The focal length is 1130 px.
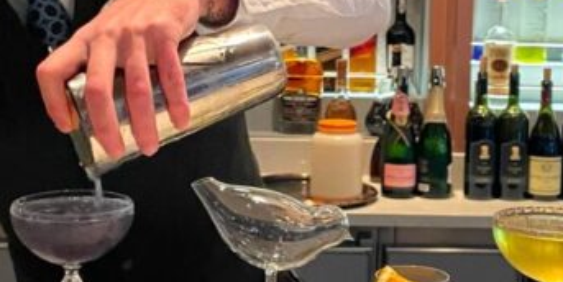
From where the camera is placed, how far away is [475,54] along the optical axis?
3.05 metres

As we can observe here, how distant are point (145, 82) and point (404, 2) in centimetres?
228

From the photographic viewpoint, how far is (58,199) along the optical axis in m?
1.14

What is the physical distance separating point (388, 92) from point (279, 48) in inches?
82.4

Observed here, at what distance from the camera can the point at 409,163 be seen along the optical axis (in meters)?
2.79

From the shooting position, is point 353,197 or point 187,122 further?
point 353,197

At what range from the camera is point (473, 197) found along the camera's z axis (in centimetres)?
277

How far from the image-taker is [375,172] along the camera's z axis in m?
2.96

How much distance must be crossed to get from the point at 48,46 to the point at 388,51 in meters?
1.74

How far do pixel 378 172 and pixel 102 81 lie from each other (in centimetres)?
212

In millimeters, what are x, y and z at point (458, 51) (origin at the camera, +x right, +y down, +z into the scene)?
(462, -233, 2937)

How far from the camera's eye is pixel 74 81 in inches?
35.7

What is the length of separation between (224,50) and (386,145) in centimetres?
185

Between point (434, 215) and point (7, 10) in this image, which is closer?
point (7, 10)

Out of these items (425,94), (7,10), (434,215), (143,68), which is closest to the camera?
(143,68)

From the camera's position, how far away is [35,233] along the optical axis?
1.08 meters

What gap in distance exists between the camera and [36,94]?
4.98 feet

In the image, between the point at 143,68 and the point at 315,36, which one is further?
the point at 315,36

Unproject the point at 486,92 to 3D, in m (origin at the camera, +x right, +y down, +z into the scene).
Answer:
(0.51, -0.12, 2.81)

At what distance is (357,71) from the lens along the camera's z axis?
10.2 feet

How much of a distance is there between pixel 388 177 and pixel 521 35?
0.70m

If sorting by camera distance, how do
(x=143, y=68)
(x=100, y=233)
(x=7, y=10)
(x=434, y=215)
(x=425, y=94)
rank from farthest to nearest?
(x=425, y=94), (x=434, y=215), (x=7, y=10), (x=100, y=233), (x=143, y=68)

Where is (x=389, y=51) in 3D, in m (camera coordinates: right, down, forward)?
(0.30, -0.25, 3.10)
